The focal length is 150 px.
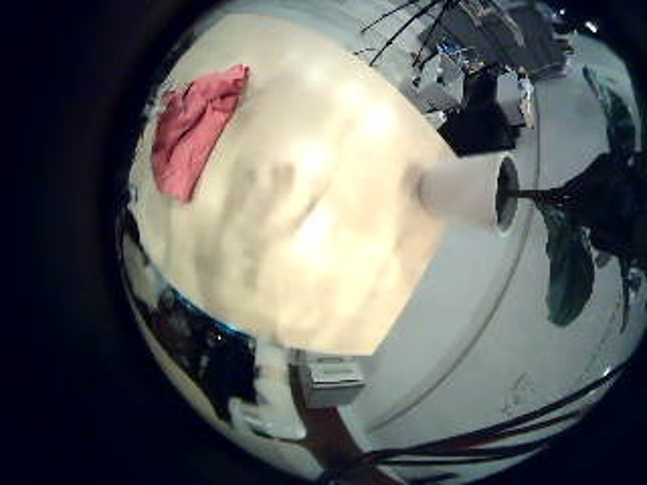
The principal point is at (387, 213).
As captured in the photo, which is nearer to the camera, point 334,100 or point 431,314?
point 334,100

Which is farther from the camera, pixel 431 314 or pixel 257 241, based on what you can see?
pixel 431 314

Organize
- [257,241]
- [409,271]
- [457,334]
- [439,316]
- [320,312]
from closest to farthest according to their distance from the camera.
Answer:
[257,241], [320,312], [409,271], [457,334], [439,316]

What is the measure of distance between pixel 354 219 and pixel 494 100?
1058 millimetres

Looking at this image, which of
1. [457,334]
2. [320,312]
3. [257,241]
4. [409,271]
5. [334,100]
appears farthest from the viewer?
[457,334]

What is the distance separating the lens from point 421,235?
442 mm

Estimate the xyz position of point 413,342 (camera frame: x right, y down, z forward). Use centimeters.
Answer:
(15.7, 79.3, 74.5)

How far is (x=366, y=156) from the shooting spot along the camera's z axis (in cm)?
33.1

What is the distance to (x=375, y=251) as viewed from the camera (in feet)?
1.233

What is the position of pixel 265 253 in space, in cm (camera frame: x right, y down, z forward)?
(-25.3, 8.3, 25.5)

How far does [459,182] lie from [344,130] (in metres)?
0.272

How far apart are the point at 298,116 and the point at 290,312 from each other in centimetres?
44.6

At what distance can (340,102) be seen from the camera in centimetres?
28.1

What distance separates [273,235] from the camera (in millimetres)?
260

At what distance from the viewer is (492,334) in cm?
49.6

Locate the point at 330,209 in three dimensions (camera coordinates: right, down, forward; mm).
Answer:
(-122, -9, 310)

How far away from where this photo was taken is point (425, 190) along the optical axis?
0.390 metres

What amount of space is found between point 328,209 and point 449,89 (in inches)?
56.94

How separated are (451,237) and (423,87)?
1078 millimetres

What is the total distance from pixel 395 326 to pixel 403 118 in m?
1.152

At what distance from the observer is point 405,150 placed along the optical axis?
37.6 cm

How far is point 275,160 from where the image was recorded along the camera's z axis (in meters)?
0.243

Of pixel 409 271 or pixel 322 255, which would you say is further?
pixel 409 271
